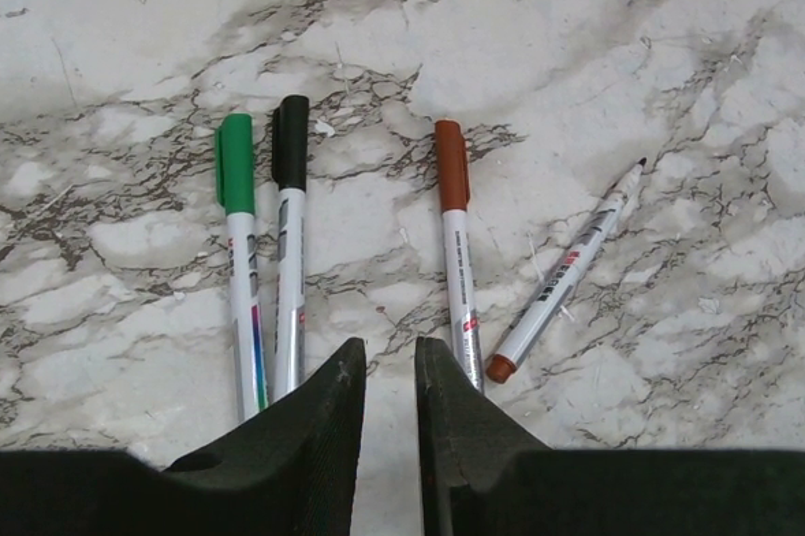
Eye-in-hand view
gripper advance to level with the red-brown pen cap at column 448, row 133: 13 cm
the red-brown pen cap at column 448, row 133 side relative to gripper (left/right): Right
